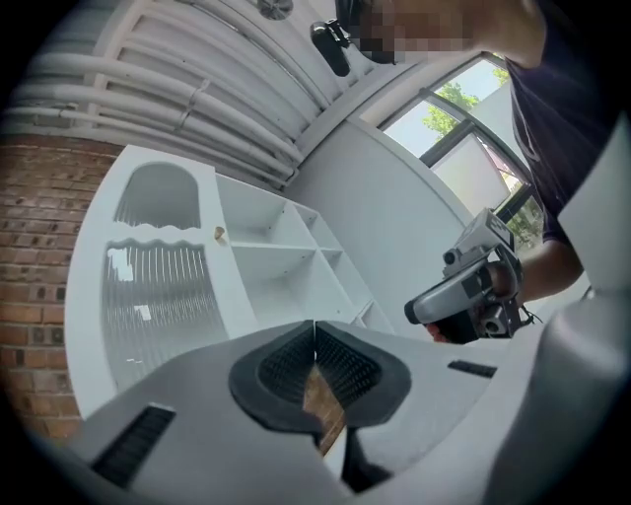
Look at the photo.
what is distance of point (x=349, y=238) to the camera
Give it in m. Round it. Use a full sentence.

In this image, the depth of point (x=349, y=238) is roughly 1.20 meters.

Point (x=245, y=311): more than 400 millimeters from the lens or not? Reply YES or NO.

NO

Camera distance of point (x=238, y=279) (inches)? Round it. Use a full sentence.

Point (x=238, y=279) sits 11 inches from the camera.

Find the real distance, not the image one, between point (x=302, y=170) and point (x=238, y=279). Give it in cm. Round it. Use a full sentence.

A string stretched from point (x=302, y=170) to point (x=238, y=279) would measure 156 centimeters.

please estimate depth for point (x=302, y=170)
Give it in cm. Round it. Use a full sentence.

Point (x=302, y=170) is at a depth of 151 centimeters.

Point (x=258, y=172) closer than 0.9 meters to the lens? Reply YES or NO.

NO

